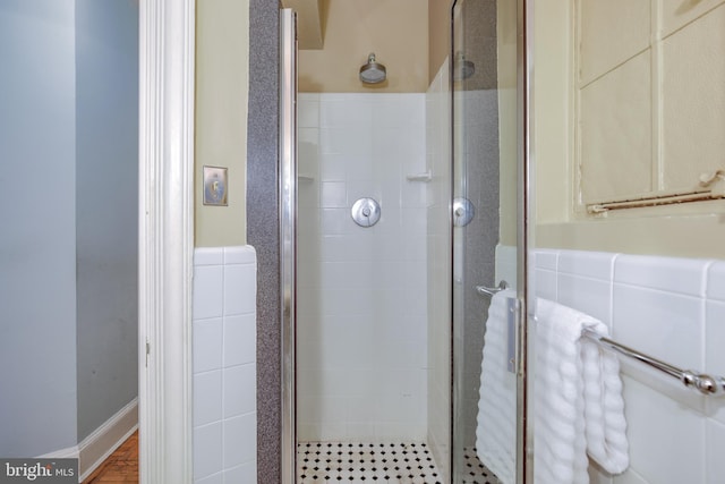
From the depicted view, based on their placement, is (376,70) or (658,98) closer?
(658,98)

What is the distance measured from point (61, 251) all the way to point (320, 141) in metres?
1.37

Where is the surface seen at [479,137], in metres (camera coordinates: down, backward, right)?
(-0.35, -1.03, 0.39)

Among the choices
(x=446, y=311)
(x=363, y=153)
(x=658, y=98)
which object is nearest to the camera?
(x=658, y=98)

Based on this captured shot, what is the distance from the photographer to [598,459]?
67cm

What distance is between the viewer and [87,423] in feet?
5.05

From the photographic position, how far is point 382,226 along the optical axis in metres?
1.80

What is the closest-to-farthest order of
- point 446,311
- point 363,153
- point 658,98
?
point 658,98
point 446,311
point 363,153

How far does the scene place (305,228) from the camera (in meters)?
1.78

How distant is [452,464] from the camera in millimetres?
1212

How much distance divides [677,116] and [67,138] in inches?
86.8

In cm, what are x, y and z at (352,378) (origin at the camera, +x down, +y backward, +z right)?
(79, -179, -6)

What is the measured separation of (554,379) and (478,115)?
2.66 feet

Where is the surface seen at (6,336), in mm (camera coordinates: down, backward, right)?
(420, -1384, -1591)

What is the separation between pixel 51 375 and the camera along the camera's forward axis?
145 cm

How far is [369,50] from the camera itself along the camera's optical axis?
189cm

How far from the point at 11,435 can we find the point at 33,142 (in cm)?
133

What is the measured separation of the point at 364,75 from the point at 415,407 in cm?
188

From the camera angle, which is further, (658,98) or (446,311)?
(446,311)

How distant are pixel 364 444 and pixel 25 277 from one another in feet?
6.12

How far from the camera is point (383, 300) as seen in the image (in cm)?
180

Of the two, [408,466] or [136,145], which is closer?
[408,466]

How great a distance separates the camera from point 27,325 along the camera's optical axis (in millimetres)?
1412
